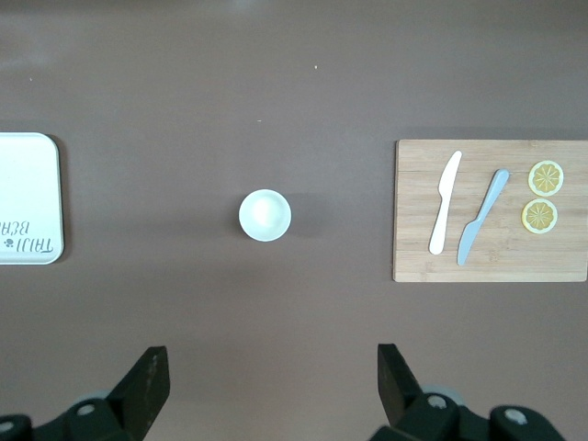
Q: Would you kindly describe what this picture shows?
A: A grey-brown surface seen from above holds a white tray with writing on it, a small white round bowl or cup, and a wooden board with two knives and two lemon slices, with dark gripper parts at the bottom edge.
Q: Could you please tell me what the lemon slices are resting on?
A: The lemon slices are on the wooden cutting board.
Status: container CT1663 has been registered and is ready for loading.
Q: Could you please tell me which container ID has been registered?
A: CT1663
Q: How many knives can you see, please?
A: Two knives
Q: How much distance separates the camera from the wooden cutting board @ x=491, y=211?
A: 58.9 cm
